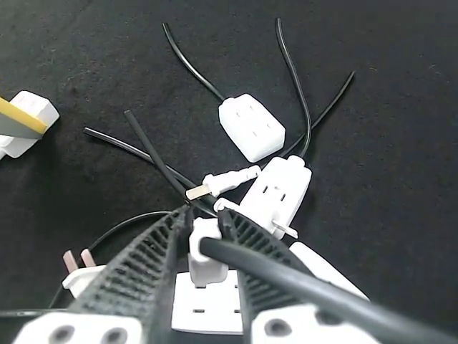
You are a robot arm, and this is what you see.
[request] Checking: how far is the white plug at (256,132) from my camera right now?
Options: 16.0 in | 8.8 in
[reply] 8.8 in
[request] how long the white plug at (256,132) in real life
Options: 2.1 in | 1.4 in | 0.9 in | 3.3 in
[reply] 2.1 in
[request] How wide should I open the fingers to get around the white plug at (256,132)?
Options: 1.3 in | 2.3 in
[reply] 1.3 in
